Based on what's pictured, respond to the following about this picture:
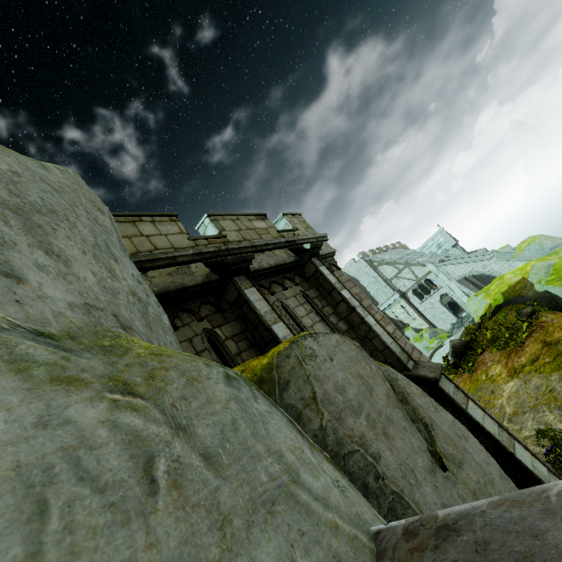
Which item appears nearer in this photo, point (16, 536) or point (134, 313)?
point (16, 536)

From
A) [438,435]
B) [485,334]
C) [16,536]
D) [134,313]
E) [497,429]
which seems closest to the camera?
[16,536]

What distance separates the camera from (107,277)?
2344 millimetres

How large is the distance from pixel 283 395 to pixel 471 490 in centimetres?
246

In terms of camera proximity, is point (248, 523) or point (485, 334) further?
point (485, 334)

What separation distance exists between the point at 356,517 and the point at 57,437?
4.83ft

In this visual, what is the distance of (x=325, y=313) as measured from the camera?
749cm

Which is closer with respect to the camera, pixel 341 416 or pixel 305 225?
pixel 341 416

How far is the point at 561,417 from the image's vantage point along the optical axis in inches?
347

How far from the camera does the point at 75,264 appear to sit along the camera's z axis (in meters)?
2.06

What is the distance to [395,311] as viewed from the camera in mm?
36250

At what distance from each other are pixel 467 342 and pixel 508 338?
10.3 ft

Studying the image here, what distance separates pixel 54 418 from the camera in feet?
3.03

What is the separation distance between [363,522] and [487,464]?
11.3 ft

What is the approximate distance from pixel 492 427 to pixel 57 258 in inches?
331

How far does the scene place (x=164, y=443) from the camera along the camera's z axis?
1.07 m

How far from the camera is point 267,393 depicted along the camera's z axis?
3.35 metres

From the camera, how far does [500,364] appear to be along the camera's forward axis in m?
12.8

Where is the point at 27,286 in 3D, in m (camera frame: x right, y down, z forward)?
(-1.35, 0.03, 1.50)

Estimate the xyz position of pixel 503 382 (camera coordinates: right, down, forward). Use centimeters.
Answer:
(946, 431, 1195)

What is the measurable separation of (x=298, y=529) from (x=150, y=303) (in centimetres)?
231

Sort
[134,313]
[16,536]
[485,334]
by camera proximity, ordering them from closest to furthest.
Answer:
[16,536]
[134,313]
[485,334]

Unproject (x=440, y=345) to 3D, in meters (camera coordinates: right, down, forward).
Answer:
(15.96, 6.46, 28.14)
